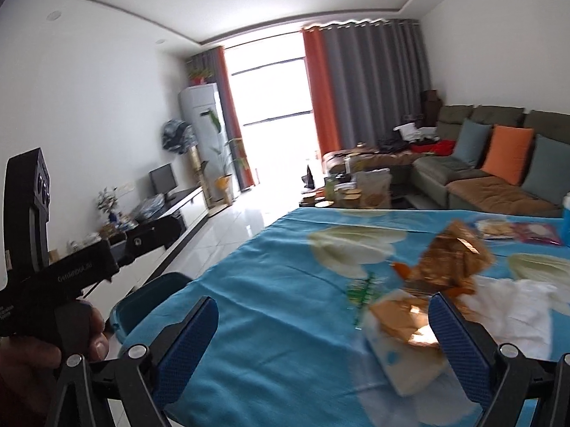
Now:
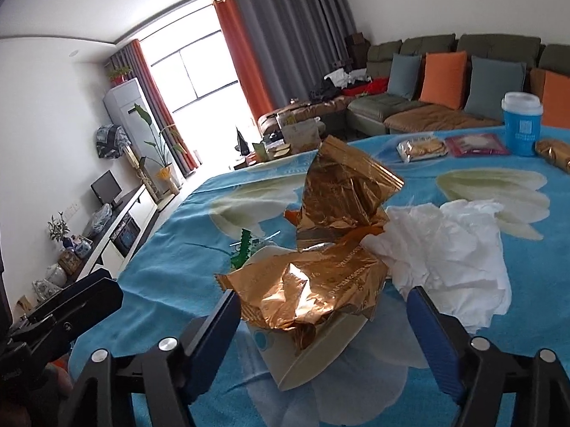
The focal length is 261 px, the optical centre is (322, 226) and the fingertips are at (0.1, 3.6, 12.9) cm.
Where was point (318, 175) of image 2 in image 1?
[437, 243]
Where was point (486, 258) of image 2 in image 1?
[540, 322]
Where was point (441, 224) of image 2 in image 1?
[516, 295]
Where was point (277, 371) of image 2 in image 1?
[399, 381]
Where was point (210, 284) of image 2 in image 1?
[317, 307]
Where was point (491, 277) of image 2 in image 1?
[542, 335]
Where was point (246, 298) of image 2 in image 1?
[390, 324]
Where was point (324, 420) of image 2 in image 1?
[422, 421]
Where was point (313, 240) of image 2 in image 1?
[420, 290]
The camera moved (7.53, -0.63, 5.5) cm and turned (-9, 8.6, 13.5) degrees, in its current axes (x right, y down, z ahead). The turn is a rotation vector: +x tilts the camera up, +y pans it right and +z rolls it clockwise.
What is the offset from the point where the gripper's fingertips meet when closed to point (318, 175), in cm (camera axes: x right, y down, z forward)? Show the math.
Same point in image 1: (437, 243)
Lens distortion: too large to triangulate
Estimated depth ≈ 18.5 cm
Right of the camera = (x − centre x) × depth / focal length = (318 − 322) × 18.5 / 261 = -0.3 cm
Down from the camera = (y − centre y) × depth / focal length = (175 − 226) × 18.5 / 261 = -3.6 cm
From the fingertips = (right, down, depth) − fingertips = (-0.3, -3.6, 18.5) − (0.1, 3.6, 12.9) = (-0.4, -7.2, 5.6) cm
Between the fingers? no
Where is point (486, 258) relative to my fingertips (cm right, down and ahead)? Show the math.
Same point in image 1: (540, 322)
Lens distortion: too large to triangulate
Estimated depth ≈ 13.1 cm
Right of the camera ≈ 9.7 cm
Down from the camera ≈ 1.9 cm
From the fingertips = (right, down, depth) − fingertips = (9.7, 1.9, 13.1) − (0.1, 3.6, 12.9) = (9.6, -1.7, 0.2) cm
Between the fingers? no
